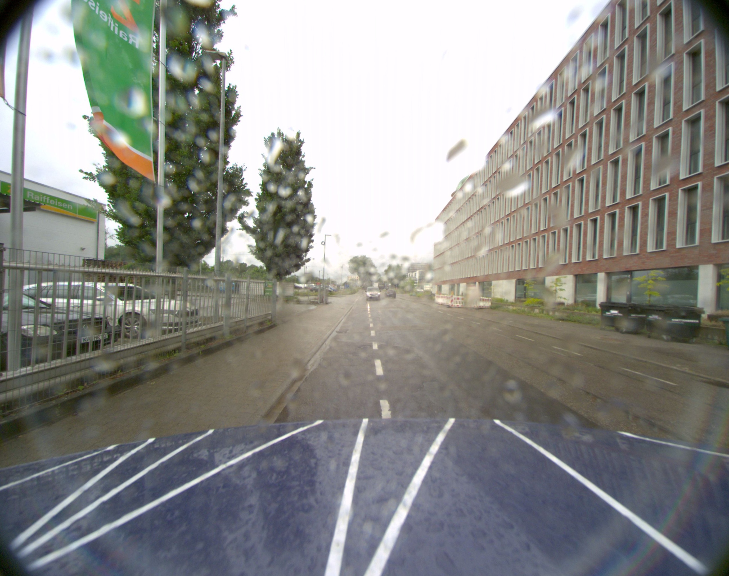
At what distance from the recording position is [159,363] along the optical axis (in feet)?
15.0

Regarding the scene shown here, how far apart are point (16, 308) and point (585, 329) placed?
1854cm

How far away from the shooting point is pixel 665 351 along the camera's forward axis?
28.6ft

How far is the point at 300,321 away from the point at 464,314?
13.2m

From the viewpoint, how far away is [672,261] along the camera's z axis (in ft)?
42.6

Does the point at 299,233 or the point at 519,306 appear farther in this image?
the point at 519,306

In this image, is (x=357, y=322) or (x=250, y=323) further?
(x=357, y=322)

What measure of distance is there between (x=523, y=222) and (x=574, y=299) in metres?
11.3

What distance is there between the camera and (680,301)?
1275 cm

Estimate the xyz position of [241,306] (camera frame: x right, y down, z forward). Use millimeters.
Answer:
(-3728, 464, 7670)

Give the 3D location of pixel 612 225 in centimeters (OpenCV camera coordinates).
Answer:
(1596, -423, 1660)

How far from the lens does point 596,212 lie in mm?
17915

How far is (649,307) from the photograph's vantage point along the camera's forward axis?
12.3 m

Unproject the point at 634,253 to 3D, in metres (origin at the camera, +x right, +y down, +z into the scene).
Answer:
(16.07, -2.22, 15.29)

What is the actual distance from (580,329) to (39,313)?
18.5m

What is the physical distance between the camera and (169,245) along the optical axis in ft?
27.3

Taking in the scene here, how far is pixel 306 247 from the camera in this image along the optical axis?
2157 cm

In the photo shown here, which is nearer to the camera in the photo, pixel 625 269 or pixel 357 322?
pixel 357 322

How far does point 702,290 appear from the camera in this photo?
11.7 meters

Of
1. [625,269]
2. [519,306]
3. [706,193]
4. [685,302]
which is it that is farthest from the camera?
[519,306]

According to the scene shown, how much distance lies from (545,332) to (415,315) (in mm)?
6769

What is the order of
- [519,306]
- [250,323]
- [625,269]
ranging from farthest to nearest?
[519,306], [625,269], [250,323]

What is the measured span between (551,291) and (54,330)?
2743 cm
